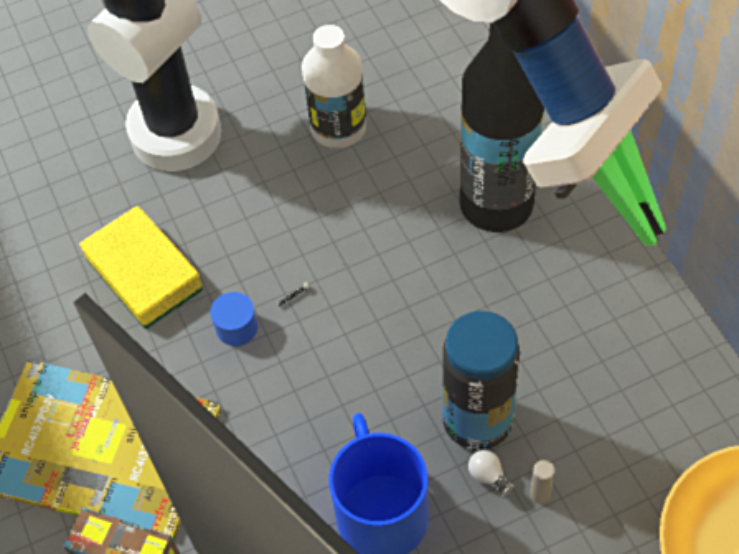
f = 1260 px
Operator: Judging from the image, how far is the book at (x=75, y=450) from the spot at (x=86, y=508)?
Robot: approximately 0.08 m
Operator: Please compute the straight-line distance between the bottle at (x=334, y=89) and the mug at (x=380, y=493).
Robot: approximately 0.41 m
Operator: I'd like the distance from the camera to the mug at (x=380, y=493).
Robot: approximately 1.12 m
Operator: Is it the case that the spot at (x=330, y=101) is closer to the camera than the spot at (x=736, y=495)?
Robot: no
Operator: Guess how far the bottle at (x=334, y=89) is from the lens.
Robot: approximately 1.26 m
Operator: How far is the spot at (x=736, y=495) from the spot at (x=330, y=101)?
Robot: approximately 0.54 m
